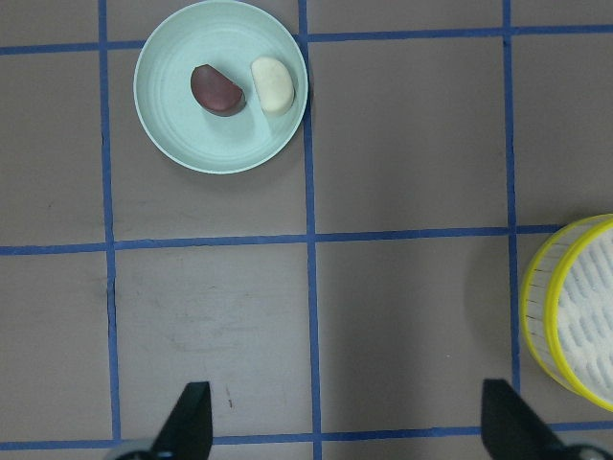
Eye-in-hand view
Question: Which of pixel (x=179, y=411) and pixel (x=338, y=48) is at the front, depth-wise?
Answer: pixel (x=179, y=411)

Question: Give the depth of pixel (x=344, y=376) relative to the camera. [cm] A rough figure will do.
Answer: 53 centimetres

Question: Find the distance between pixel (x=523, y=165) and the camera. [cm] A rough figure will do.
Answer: 53 centimetres

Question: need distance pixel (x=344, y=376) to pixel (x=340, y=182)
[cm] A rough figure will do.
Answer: 23 centimetres

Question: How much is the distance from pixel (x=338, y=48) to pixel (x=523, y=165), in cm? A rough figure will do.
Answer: 26 centimetres

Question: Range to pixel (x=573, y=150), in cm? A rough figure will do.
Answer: 53 centimetres

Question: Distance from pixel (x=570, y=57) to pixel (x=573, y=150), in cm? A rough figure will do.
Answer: 11 centimetres

